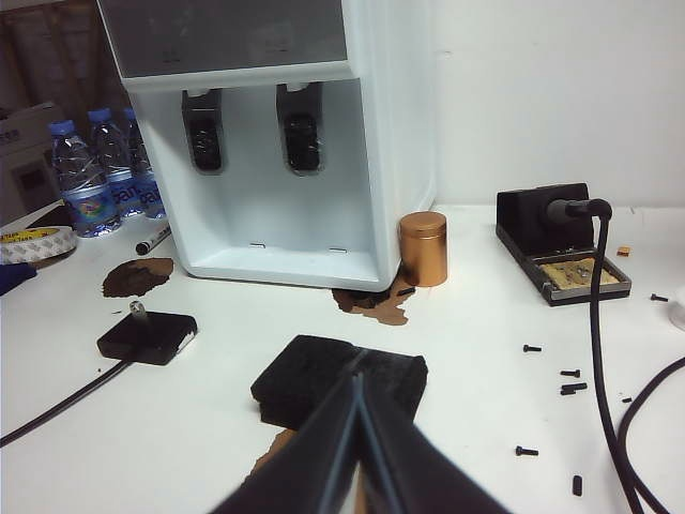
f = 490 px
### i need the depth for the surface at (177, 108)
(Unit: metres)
0.484 meters

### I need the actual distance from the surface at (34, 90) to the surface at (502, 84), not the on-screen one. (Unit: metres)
1.882 meters

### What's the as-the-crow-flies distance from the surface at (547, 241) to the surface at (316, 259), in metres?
0.236 meters

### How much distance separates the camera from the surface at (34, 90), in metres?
1.818 meters

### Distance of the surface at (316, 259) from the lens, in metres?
0.524 meters

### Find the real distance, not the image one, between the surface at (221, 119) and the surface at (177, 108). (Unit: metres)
0.060 meters

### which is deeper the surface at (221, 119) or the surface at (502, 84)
the surface at (502, 84)

